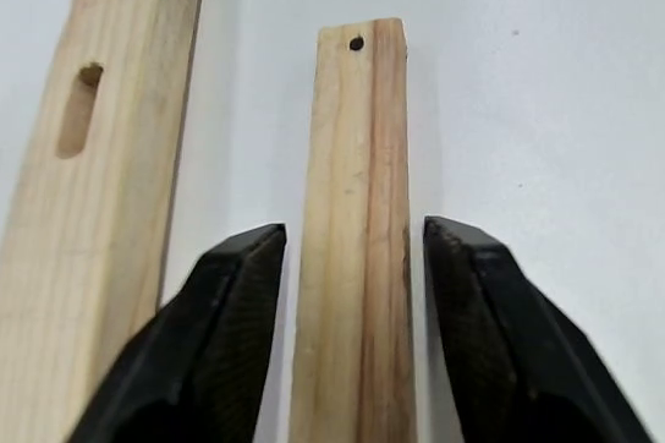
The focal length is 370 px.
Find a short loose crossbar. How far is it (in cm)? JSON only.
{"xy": [353, 162], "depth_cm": 10.0}
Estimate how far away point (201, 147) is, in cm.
13.0
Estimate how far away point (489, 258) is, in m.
0.070
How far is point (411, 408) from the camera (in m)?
0.083
